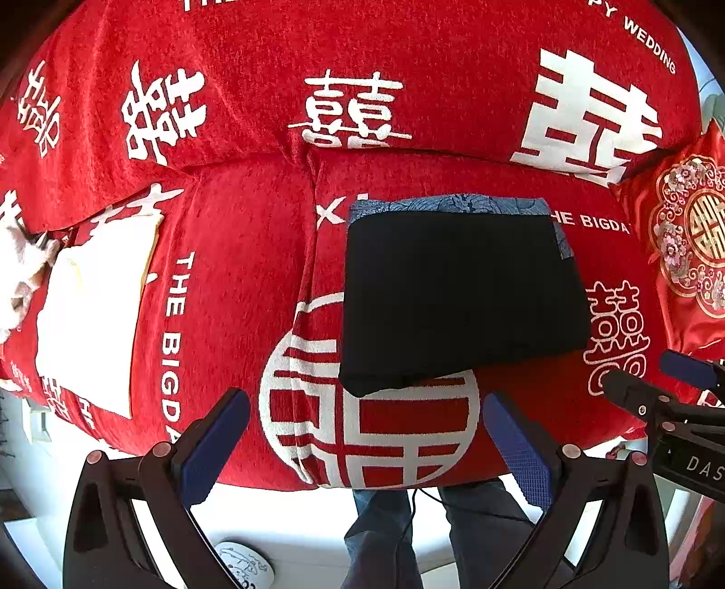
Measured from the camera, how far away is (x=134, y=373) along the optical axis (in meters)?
0.306

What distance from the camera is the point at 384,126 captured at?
353mm

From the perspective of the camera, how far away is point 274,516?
0.717 meters

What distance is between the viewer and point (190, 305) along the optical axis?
0.337m

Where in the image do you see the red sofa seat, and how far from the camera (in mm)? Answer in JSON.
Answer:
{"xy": [236, 281], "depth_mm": 355}

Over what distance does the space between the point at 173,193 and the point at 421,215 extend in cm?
47.5

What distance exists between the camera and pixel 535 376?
301 mm

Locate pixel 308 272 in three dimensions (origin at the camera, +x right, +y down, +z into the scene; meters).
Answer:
(-0.077, -0.050, 0.380)

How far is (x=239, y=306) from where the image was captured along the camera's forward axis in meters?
0.344

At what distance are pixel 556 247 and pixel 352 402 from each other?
1.009ft

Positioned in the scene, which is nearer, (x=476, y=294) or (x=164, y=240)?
(x=476, y=294)

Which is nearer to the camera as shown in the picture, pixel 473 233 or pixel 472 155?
pixel 473 233

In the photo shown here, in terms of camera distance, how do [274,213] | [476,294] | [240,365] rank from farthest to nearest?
[274,213] > [240,365] > [476,294]

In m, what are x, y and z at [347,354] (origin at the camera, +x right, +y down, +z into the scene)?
(-0.016, 0.045, 0.272)

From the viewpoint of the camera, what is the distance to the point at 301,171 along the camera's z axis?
1.433 feet

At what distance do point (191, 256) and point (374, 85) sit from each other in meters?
0.371

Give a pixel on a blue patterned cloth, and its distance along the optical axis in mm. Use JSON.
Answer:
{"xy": [448, 204], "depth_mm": 291}

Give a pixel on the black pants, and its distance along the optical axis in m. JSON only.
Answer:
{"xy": [458, 298], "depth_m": 0.263}

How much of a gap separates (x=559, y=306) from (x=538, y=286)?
0.034 meters

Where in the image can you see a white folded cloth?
(94, 312)

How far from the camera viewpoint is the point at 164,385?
1.005 feet
